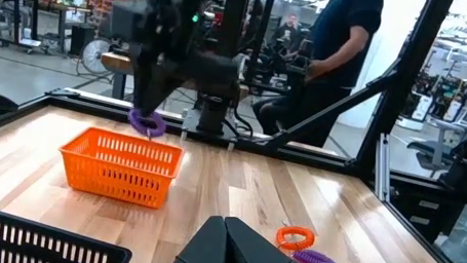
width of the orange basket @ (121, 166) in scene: 14.2cm.
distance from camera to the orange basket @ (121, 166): 41.8cm.
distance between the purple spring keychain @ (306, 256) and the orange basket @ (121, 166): 25.2cm.
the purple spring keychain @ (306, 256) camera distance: 40.1cm.
